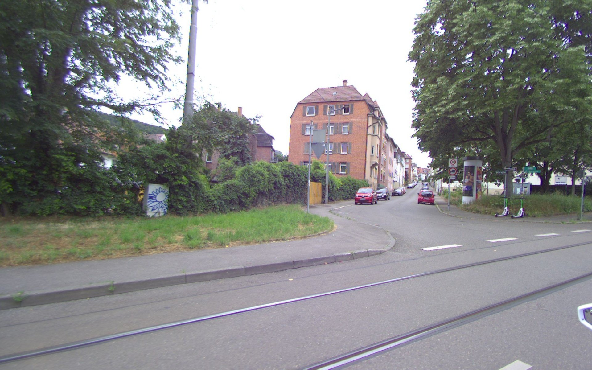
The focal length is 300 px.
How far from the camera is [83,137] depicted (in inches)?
392

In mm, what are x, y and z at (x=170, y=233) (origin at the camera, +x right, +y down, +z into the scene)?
(-3270, 1143, 7799)

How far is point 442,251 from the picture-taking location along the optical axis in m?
7.39

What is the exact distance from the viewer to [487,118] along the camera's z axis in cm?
2118

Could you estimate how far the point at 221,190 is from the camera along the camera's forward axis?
14.0 metres

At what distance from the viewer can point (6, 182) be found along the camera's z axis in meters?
8.58

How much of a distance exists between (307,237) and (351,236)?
1.43m

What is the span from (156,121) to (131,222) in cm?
669

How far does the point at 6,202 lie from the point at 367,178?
140 feet

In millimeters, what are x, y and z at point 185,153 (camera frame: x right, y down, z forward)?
(-4450, -1294, 11937)

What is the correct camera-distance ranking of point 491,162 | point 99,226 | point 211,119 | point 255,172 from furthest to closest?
point 491,162, point 255,172, point 211,119, point 99,226

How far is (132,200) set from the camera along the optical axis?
37.1 ft

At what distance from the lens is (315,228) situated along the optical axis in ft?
29.6

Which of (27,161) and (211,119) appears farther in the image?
(211,119)

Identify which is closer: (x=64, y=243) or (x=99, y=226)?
(x=64, y=243)

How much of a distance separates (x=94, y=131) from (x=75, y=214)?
272cm

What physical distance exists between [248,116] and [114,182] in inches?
214

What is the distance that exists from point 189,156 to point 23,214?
5253 mm

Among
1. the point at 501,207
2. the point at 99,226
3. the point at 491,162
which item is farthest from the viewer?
the point at 491,162

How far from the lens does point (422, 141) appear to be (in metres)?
22.3

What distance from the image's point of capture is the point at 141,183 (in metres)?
10.9

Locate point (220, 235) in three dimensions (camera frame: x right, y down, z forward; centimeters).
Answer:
(-190, 113, 739)

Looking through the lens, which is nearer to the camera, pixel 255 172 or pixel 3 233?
pixel 3 233
